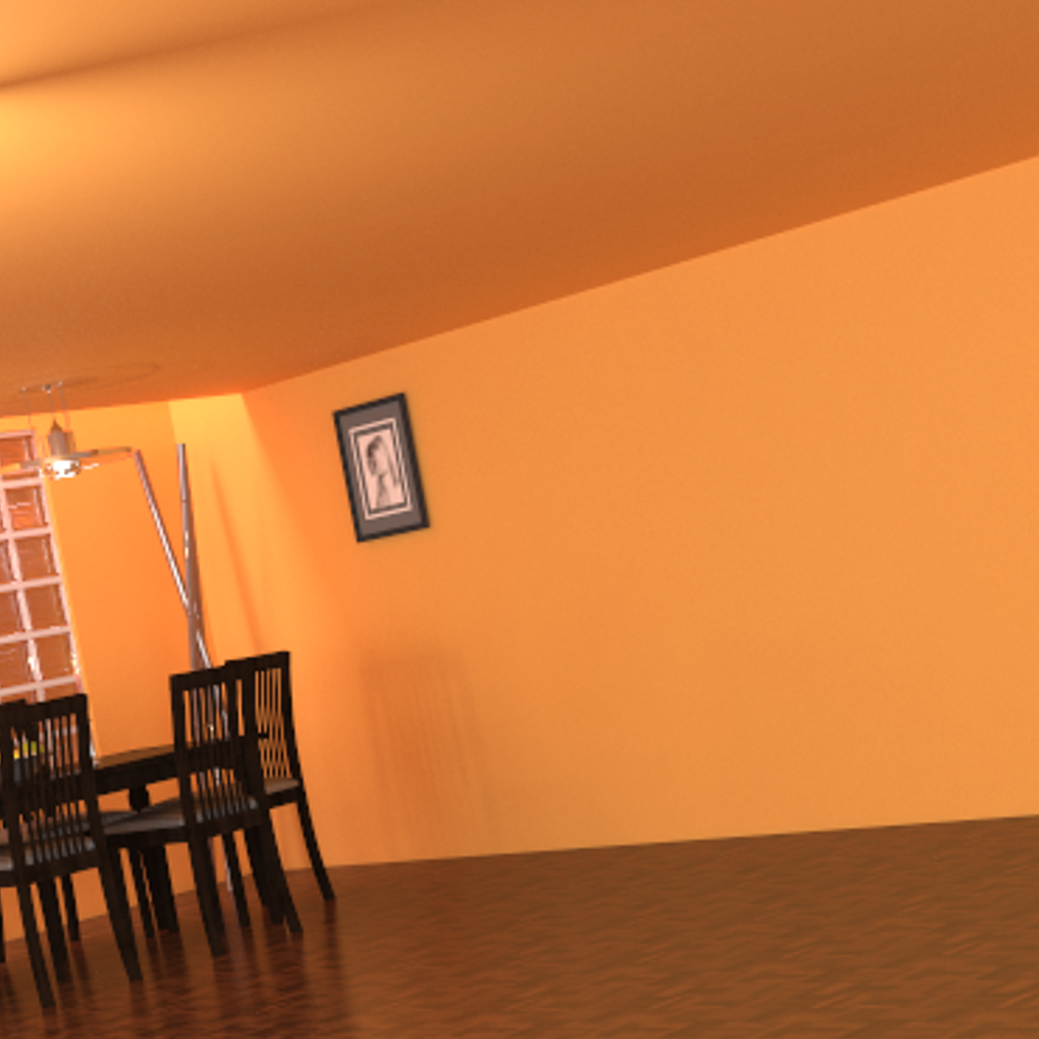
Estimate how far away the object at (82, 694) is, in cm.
745.2
